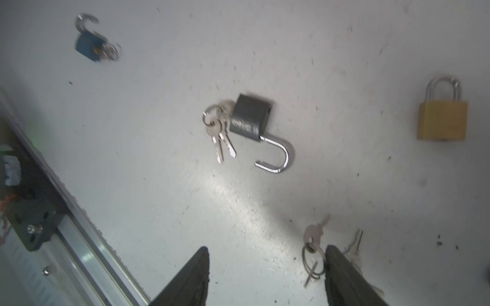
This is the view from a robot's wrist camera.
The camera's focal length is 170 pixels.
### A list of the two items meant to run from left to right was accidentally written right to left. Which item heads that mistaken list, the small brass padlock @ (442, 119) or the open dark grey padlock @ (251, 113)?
the small brass padlock

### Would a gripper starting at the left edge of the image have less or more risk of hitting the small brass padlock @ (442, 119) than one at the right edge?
less

